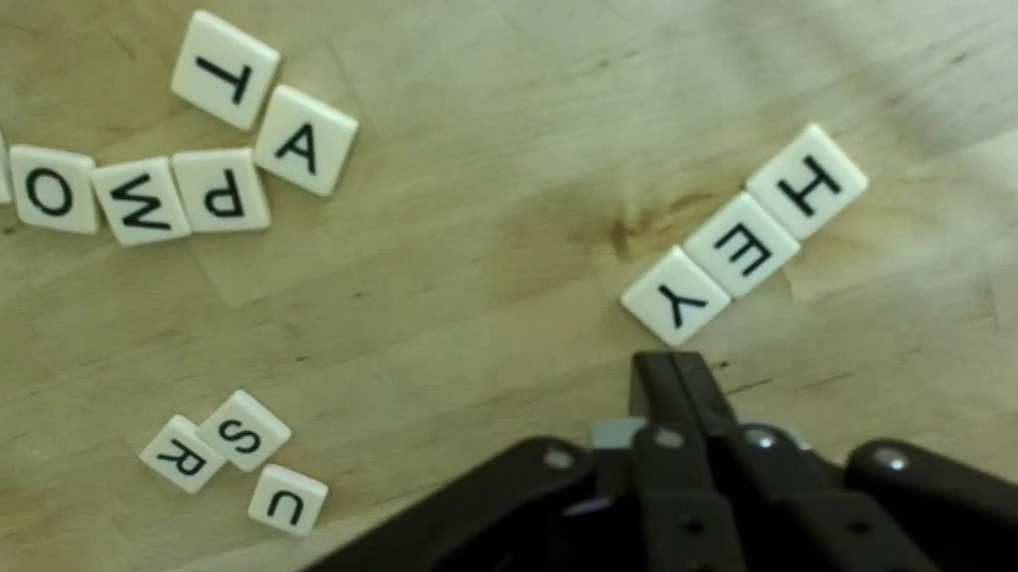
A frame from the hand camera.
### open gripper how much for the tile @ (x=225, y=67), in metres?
0.019 metres

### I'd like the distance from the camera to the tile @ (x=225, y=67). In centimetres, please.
16.6 centimetres

